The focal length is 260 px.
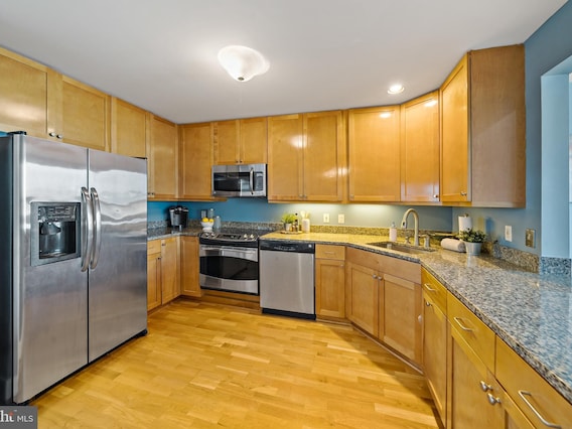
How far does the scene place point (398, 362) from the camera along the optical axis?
6.99 ft

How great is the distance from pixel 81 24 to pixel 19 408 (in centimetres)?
234

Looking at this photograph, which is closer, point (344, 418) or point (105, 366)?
point (344, 418)

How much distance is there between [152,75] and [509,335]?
2.80 metres

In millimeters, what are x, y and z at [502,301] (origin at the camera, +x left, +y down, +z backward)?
(-921, 371, -1086)

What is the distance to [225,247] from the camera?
10.5ft

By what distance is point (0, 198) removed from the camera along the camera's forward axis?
5.31ft

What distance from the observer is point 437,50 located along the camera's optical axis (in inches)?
71.6

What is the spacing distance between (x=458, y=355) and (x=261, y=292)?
2124 mm

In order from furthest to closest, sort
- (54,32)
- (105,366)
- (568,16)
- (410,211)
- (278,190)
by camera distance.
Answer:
1. (278,190)
2. (410,211)
3. (105,366)
4. (54,32)
5. (568,16)

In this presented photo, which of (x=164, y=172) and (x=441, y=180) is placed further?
(x=164, y=172)

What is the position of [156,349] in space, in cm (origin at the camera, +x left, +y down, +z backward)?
(115, 121, -233)

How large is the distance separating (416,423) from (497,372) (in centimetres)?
93

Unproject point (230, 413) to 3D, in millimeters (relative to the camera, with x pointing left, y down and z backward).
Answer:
(349, 1249, -1631)

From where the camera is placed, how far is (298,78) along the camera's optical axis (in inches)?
88.0

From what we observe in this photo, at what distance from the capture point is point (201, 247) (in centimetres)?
332

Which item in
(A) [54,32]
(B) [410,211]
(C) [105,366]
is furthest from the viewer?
(B) [410,211]

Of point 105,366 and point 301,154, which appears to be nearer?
point 105,366

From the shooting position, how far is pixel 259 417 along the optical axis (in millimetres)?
1593

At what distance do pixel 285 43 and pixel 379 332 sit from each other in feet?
8.05

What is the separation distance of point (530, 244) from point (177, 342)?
2863 mm

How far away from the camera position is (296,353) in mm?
2256

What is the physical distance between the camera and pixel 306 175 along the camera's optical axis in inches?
124
